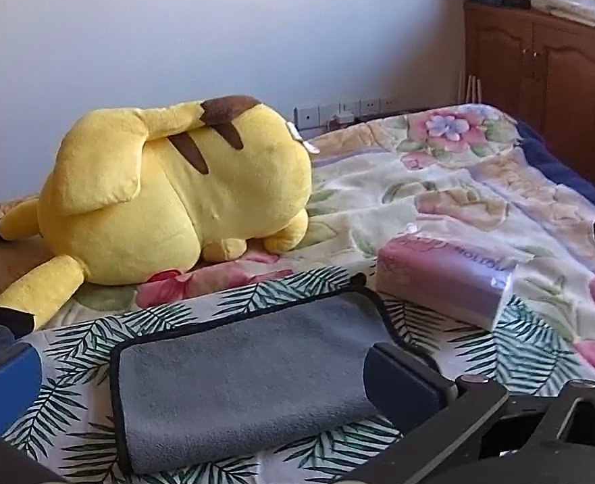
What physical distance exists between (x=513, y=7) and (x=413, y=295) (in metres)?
1.46

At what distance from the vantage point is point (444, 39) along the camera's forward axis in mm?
1763

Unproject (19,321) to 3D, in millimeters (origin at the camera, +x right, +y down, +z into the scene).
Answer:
(-309, 92, 500)

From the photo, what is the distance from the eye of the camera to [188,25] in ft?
4.73

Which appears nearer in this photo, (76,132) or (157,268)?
(76,132)

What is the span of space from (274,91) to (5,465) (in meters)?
1.67

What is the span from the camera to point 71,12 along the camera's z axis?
1.29 metres

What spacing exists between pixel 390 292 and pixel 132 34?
1.23m

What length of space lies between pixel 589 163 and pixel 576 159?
63mm

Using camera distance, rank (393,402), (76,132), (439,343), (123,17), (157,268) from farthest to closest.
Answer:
(123,17), (157,268), (76,132), (439,343), (393,402)

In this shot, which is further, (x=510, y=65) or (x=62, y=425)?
(x=510, y=65)

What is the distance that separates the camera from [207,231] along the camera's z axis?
2.145 feet

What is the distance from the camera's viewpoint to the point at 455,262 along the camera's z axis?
521 millimetres

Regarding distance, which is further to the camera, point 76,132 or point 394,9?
point 394,9

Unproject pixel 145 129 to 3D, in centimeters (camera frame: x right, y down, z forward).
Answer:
(-18.8, -14.2, 60.0)

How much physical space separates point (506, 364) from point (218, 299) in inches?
12.88

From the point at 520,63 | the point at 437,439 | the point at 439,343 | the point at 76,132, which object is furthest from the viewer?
the point at 520,63

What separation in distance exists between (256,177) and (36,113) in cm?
111.3

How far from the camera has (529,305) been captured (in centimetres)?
57.0

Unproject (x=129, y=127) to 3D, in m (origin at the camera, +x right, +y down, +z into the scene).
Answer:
(-0.206, -0.143, 0.589)

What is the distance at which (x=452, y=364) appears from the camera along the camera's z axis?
47.5 centimetres

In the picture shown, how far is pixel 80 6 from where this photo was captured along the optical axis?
4.235 feet

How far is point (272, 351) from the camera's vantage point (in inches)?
19.21
